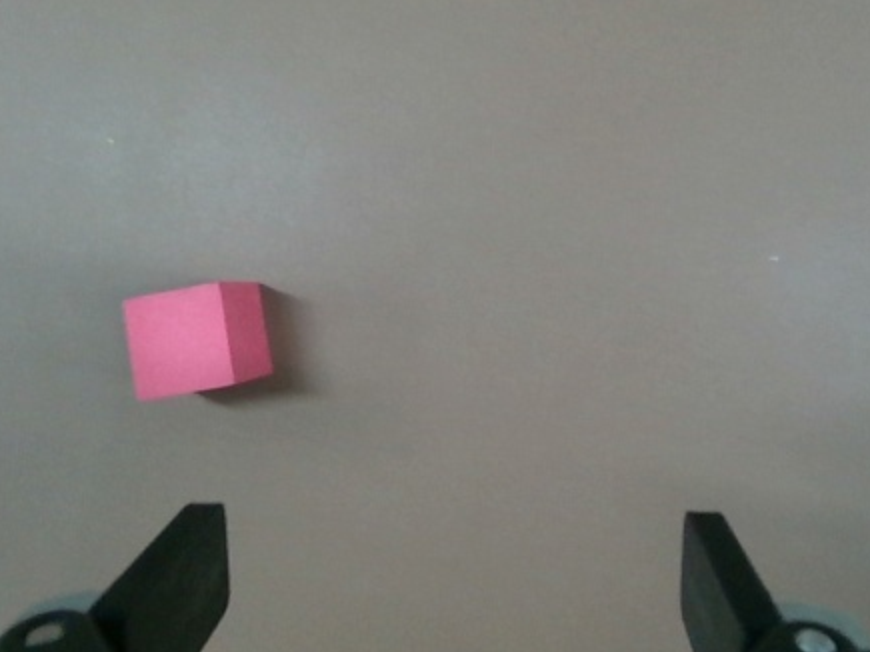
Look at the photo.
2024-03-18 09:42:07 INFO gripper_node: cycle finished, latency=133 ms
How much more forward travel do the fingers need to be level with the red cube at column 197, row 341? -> Approximately 10.8 inches.
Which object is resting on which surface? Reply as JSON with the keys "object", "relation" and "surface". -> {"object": "pink cube", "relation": "on", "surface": "grey surface"}
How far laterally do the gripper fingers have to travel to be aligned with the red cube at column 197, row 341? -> Best guess: 6.5 inches left.
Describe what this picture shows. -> A pink cube sits on a plain grey surface, with the two dark fingers of a gripper showing at the bottom corners.
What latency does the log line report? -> The log line reports a latency of 133 ms.
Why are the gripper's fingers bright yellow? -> They aren't yellow; they're black.
